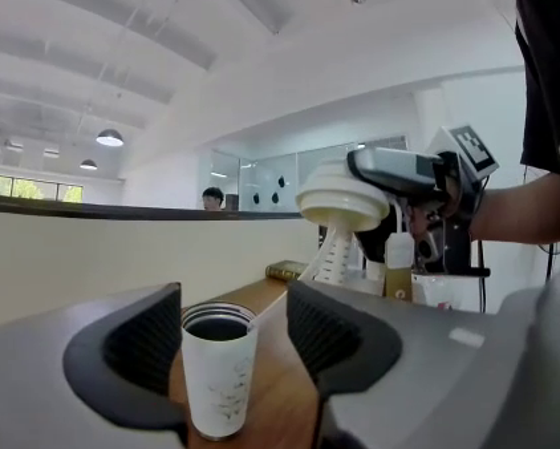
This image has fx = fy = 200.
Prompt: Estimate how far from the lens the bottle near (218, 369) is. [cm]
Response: Approximately 16.7 cm.

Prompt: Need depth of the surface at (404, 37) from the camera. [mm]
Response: Somewhere near 1565 mm.

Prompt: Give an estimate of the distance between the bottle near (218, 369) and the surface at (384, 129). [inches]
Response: approx 173.2 in

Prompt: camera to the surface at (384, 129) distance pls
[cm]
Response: Roughly 351.2 cm.

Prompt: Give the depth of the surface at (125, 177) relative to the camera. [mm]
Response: It's about 4940 mm away.

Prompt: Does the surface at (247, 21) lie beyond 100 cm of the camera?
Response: yes

